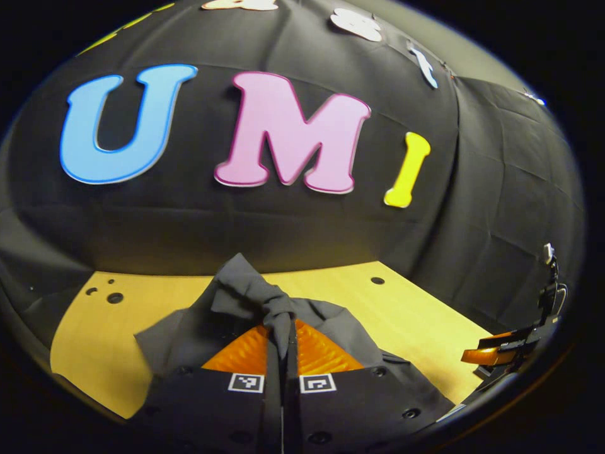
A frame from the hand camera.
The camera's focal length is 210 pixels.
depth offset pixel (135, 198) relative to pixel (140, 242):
-6.6 centimetres
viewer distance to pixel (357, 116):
42.9 centimetres
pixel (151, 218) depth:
37.1 centimetres
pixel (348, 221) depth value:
60.1 centimetres
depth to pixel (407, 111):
46.7 centimetres
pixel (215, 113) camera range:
32.2 centimetres
